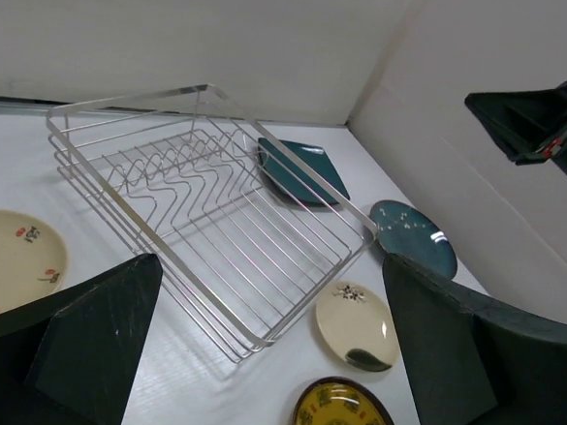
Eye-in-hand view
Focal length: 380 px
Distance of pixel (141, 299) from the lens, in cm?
approximately 13.2 centimeters
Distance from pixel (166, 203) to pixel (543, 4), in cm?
approximately 75.8 centimeters
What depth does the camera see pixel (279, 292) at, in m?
approximately 0.570 meters
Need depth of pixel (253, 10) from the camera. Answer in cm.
approximately 69.7 centimeters
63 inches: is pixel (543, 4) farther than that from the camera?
no
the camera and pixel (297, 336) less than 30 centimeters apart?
no
